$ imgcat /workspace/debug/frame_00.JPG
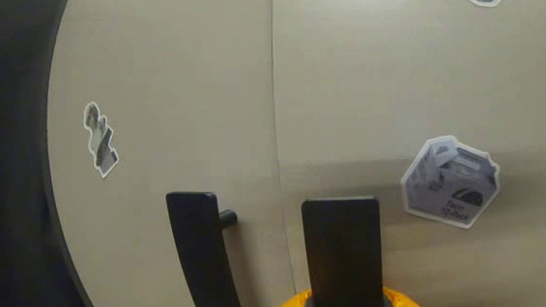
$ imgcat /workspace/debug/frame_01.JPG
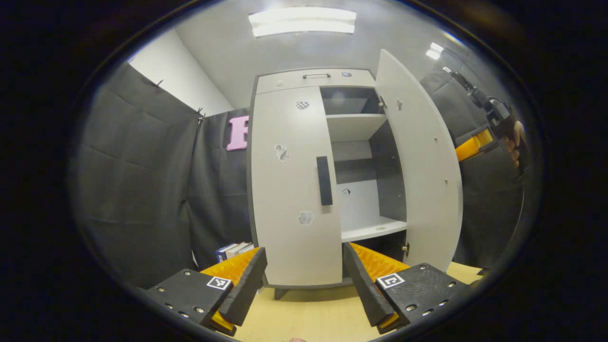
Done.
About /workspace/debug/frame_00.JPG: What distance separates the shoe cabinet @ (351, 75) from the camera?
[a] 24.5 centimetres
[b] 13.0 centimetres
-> b
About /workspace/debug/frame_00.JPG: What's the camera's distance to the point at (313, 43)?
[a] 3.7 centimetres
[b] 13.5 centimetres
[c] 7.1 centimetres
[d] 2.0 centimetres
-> b
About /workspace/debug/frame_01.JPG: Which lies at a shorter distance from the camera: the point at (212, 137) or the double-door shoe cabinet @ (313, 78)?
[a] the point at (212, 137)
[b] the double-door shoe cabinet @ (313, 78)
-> b
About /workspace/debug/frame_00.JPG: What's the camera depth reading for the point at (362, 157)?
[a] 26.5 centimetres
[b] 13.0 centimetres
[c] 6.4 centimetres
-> b
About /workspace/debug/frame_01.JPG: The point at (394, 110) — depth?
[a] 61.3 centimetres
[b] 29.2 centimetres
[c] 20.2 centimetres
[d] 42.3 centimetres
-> d
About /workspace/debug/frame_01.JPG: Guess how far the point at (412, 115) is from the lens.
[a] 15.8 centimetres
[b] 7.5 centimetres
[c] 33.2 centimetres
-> c
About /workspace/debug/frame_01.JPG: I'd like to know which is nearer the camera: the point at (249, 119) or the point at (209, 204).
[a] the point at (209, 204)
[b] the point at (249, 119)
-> b
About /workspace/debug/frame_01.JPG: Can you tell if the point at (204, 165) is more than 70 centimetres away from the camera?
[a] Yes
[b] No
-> a
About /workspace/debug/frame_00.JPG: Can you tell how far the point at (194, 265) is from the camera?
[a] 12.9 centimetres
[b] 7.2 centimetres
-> a
